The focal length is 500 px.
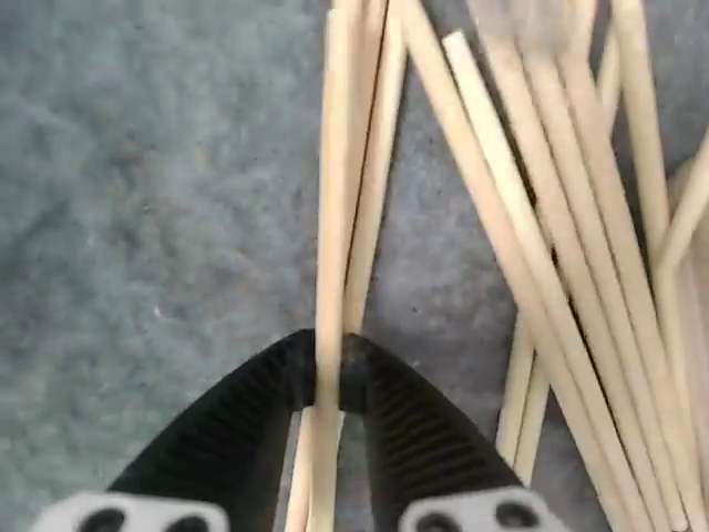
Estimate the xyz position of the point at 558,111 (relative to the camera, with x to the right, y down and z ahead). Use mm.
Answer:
(42, -33, 108)

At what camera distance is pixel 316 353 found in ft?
0.382

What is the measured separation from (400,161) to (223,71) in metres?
0.043

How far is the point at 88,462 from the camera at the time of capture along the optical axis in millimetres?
128

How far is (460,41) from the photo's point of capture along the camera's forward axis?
0.106 m

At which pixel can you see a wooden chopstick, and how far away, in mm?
[334,166], 109 mm

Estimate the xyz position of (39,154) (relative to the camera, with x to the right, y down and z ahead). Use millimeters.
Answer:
(-70, -24, 108)

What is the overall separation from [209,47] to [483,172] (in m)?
0.065

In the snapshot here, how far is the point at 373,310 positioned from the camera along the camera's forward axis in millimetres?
124

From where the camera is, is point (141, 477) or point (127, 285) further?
point (127, 285)

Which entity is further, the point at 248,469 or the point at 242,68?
the point at 242,68

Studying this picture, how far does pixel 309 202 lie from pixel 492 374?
6.6 centimetres

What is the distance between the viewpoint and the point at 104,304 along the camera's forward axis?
118 mm

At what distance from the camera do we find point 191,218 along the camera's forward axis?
114mm

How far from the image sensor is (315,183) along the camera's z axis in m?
0.115

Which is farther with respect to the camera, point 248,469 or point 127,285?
point 127,285

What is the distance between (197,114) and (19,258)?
0.053 m

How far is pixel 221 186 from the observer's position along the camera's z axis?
113 mm
